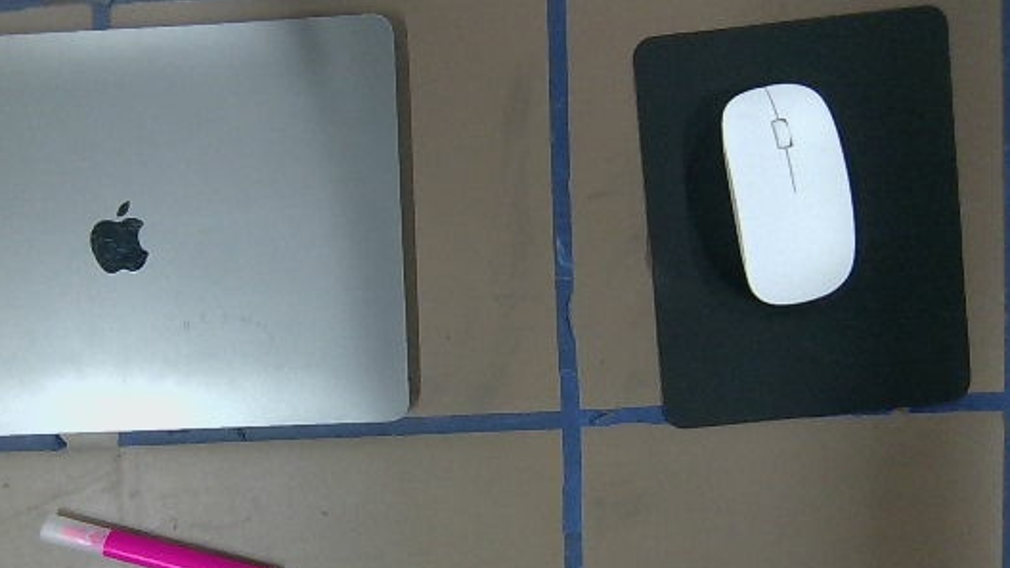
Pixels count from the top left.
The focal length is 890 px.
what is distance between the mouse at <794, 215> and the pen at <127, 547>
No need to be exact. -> 395 mm
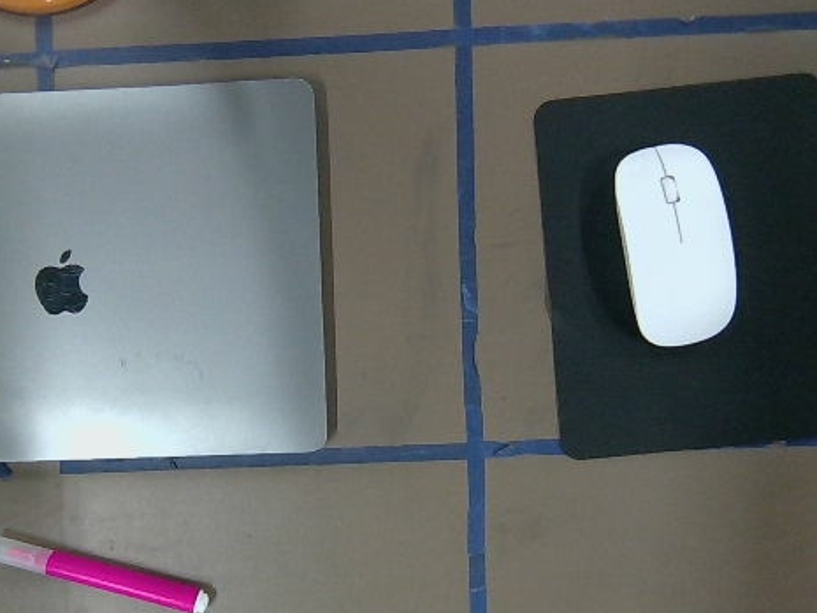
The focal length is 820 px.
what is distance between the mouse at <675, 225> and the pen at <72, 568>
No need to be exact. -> 399 mm
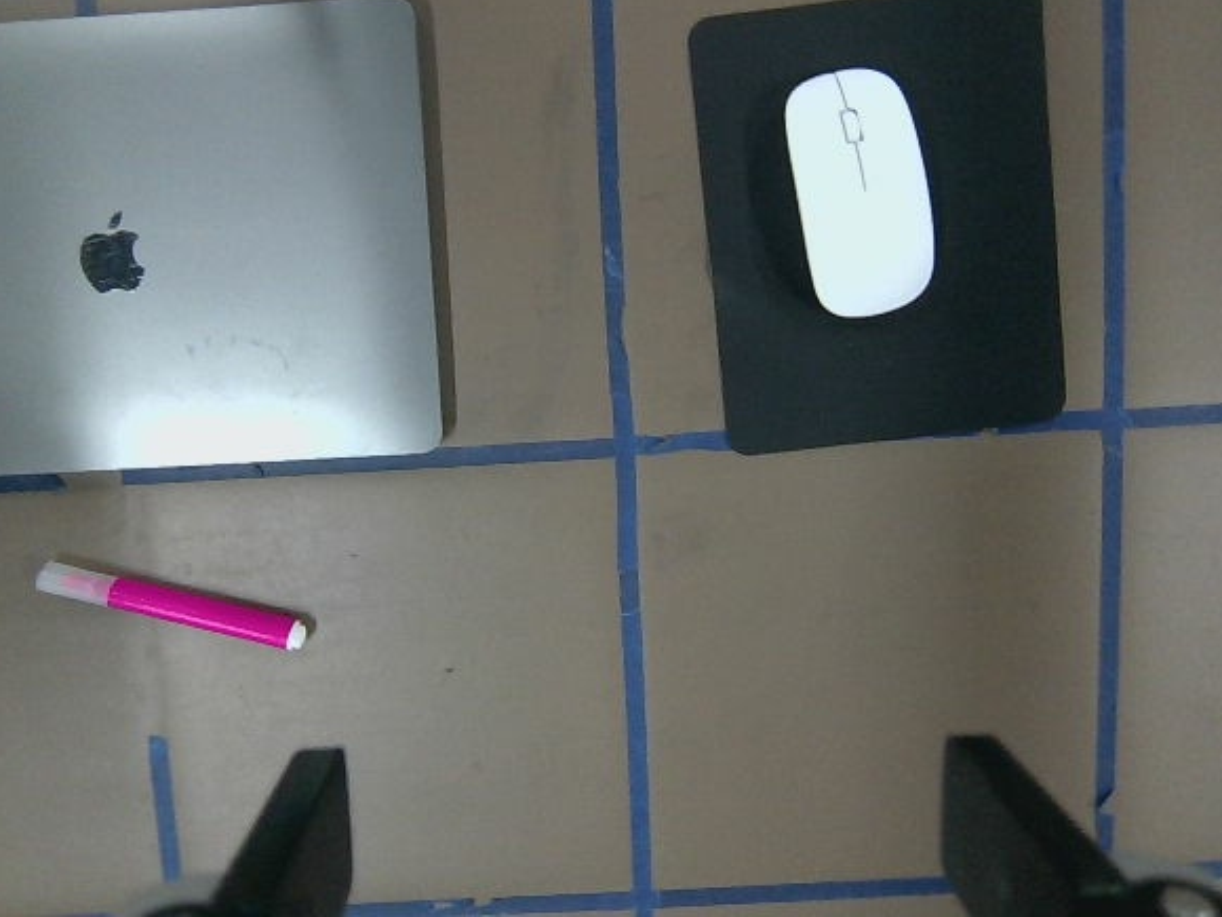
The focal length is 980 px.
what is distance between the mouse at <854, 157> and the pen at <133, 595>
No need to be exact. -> 404 mm
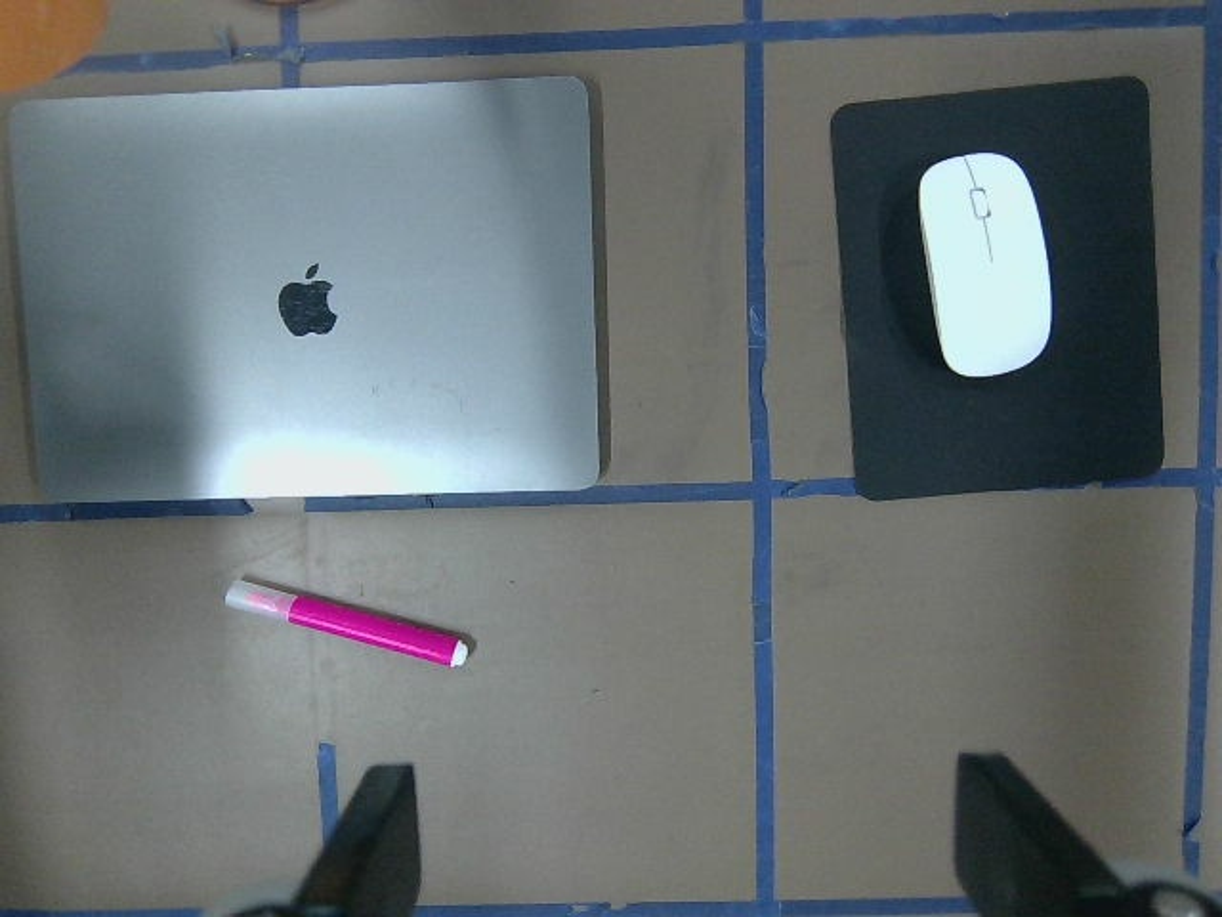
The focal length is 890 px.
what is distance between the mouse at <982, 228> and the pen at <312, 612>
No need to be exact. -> 405 mm
